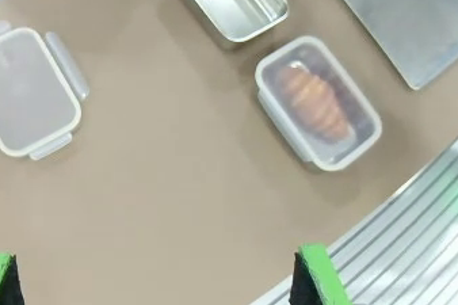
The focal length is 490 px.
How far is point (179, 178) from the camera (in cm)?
68.5
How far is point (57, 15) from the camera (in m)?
0.75
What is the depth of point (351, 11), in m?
0.81
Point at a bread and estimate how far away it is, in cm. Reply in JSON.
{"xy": [309, 96], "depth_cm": 69.9}
